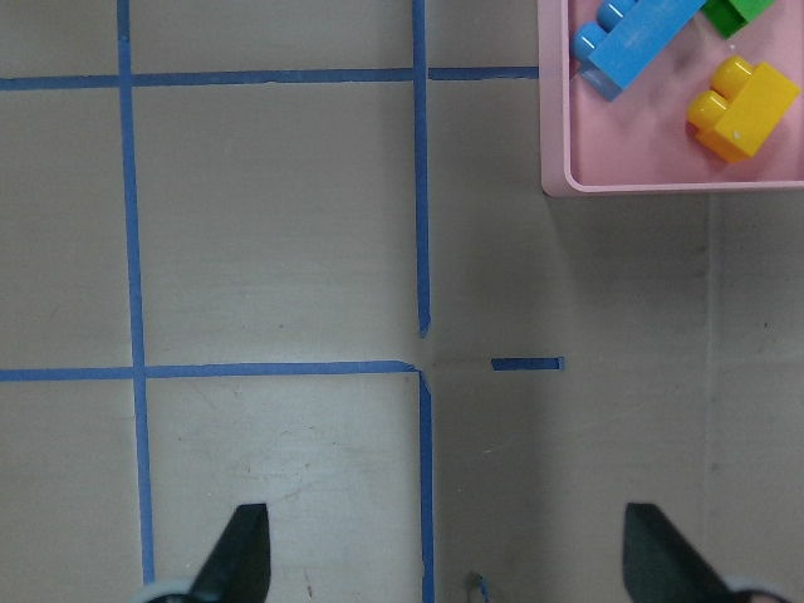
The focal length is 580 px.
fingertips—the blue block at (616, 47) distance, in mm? 401mm.
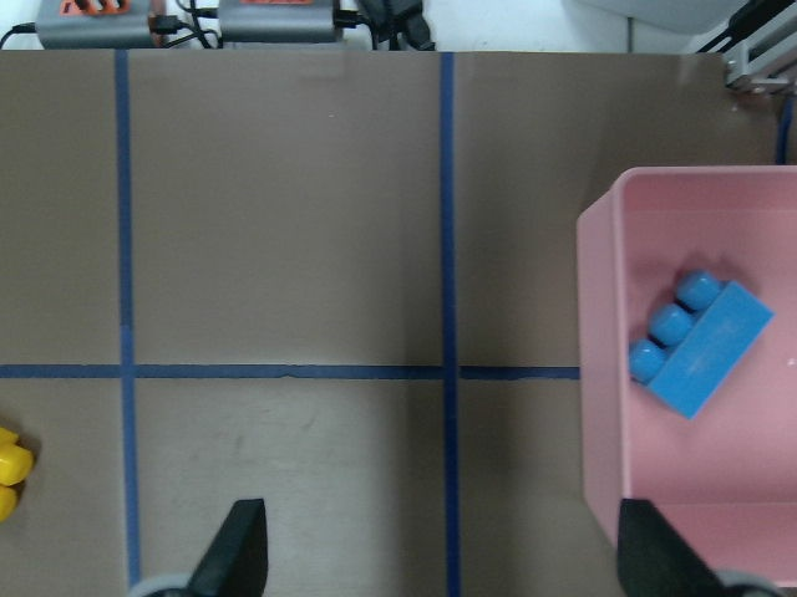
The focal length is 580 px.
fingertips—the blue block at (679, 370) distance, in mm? 314mm.
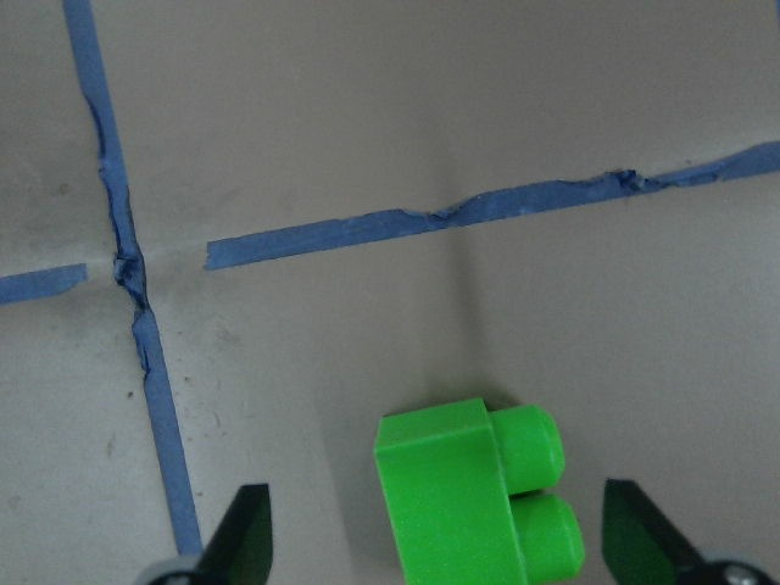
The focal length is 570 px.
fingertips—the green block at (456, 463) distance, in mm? 16mm.
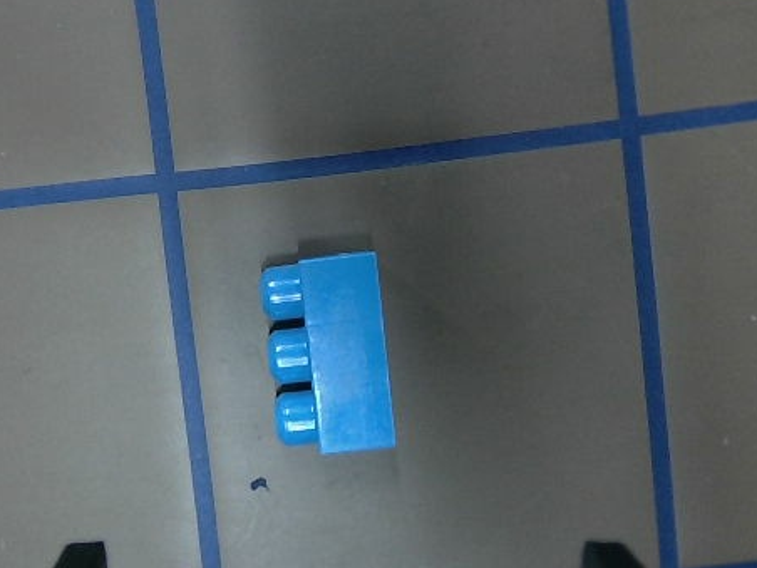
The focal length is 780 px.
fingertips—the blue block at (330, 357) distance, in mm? 215mm.
